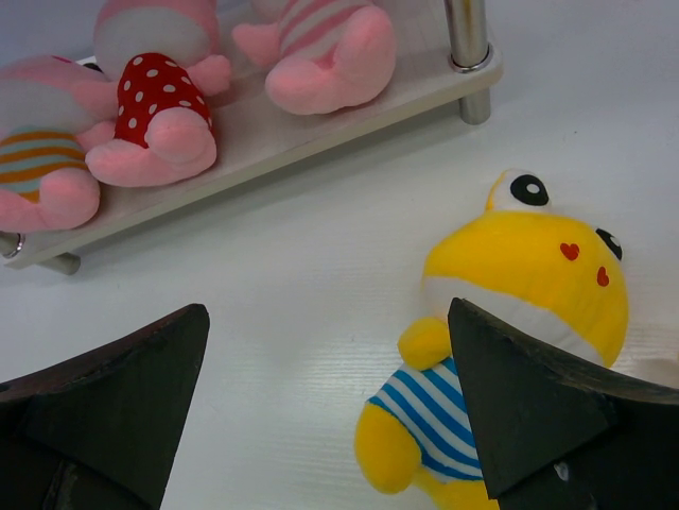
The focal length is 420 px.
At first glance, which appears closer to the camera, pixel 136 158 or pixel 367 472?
pixel 367 472

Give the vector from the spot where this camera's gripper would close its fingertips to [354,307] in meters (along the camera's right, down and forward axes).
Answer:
(0.016, 0.020, 0.186)

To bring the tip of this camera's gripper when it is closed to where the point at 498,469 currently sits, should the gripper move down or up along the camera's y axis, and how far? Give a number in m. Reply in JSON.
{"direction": "down", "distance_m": 0.034}

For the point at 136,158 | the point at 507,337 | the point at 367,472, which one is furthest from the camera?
the point at 136,158

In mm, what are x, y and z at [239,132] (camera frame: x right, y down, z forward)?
(-86, -105, 351)

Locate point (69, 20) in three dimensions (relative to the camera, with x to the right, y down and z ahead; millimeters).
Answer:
(-372, -324, 567)

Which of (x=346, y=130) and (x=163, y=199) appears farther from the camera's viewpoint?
(x=163, y=199)

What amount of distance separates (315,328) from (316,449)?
90 millimetres

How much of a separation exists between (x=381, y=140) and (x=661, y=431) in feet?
1.161

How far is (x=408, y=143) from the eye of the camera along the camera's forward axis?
14.56 inches

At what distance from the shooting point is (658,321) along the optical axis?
26.0 cm

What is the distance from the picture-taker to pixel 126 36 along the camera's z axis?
12.68 inches

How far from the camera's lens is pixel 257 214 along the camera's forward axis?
402 mm

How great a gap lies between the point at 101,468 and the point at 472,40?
303 mm

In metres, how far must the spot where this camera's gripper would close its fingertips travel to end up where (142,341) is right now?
0.063

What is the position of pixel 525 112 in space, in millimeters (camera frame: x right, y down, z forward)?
(151, -119, 341)

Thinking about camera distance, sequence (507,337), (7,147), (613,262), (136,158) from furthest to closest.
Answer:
(7,147)
(136,158)
(613,262)
(507,337)

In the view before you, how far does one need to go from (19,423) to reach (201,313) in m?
0.080

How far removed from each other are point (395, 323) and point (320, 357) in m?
0.065

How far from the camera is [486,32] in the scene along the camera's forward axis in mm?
277

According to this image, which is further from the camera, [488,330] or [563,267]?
[563,267]

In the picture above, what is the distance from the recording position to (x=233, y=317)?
37.2 centimetres

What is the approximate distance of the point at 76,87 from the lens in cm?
35.3

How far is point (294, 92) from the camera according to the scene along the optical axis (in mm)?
272

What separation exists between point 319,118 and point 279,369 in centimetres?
20.1

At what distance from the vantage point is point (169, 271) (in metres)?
0.416

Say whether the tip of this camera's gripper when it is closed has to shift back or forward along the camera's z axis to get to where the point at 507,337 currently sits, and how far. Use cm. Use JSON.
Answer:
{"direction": "back", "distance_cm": 4.4}
